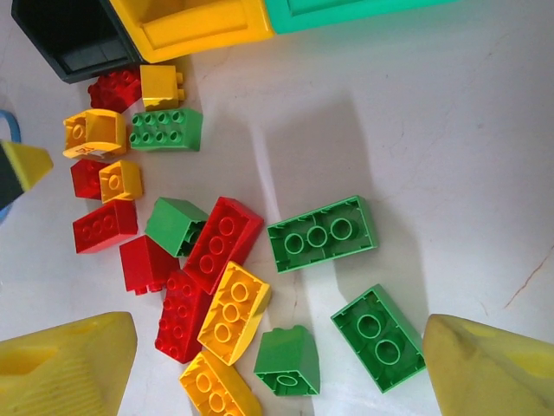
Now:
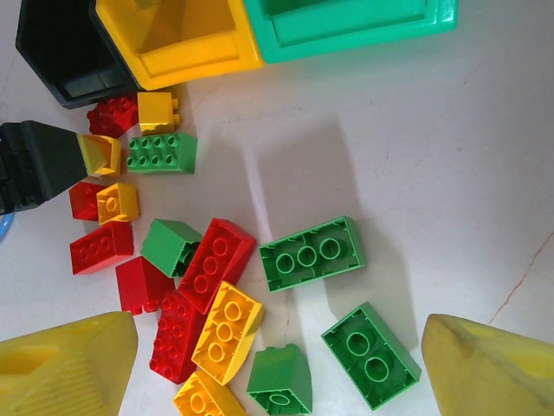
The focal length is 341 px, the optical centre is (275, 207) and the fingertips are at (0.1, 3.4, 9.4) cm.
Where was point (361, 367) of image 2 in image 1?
[371, 350]
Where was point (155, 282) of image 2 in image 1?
[160, 262]
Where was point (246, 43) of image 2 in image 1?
[255, 11]
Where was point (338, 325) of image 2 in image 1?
[348, 307]
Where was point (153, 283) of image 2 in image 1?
[158, 263]
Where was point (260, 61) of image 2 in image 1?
[269, 32]
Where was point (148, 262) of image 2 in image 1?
[153, 241]
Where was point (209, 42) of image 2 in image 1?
[216, 11]
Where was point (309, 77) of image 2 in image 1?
[321, 49]
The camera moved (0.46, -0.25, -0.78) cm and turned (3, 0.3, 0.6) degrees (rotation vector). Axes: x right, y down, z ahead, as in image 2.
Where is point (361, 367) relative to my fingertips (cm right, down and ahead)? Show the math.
Same point in image 1: (371, 350)
Lens distortion: small
With the camera's turn undone = (371, 350) rotated by (-3, -0.3, -0.6) degrees = (373, 370)
Parallax in x = 373 - 361 = 12 px
Pixels from centre = 373 - 275 = 98 px
Depth = (focal length * move right - pixels from centre * move ahead) / parallax = (341 * 0.46 - 98 * (-0.78)) / 12 = (156.86 - (-76.44)) / 12 = 233.3 / 12 = 19.4 cm
Right of the camera = (x - centre x) * depth / focal length = (361 - 275) * 19.4 / 341 = 4.9 cm
Down from the camera = (y - centre y) * depth / focal length = (367 - 207) * 19.4 / 341 = 9.1 cm
From the fingertips = (right, down, depth) - fingertips = (4.9, 9.1, 19.4) - (0.1, 3.4, 9.4) = (4.8, 5.7, 10.0) cm
Is that point where the fingertips would close? no
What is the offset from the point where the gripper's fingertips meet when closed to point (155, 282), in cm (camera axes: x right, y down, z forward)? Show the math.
Same point in image 1: (160, 262)
Lens distortion: small
With the camera's turn undone = (160, 262) rotated by (-3, -0.3, -0.6) degrees = (158, 282)
Parallax in x = 158 - 155 = 3 px, too small to triangulate
Depth: about 27.1 cm
Right of the camera = (x - centre x) * depth / focal length = (155 - 275) * 27.1 / 341 = -9.5 cm
Down from the camera = (y - centre y) * depth / focal length = (282 - 207) * 27.1 / 341 = 6.0 cm
From the fingertips = (right, down, depth) - fingertips = (-9.5, 6.0, 27.1) - (0.1, 3.4, 9.4) = (-9.6, 2.6, 17.7) cm
Is that point where the fingertips would close? no
